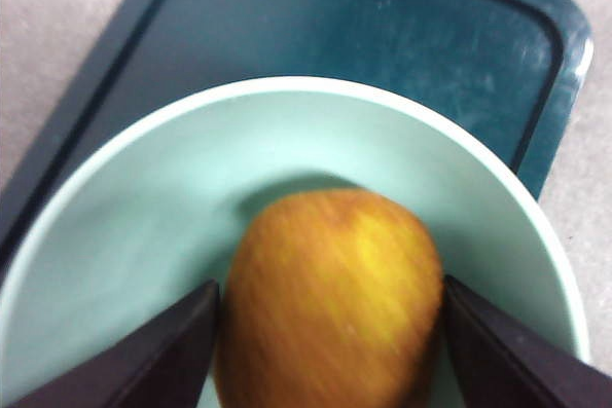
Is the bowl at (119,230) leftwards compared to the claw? Yep.
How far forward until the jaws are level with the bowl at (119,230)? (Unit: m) 0.005
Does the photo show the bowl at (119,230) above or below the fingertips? Above.
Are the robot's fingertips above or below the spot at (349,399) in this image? Above.
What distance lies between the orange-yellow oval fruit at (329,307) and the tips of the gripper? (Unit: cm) 2.3
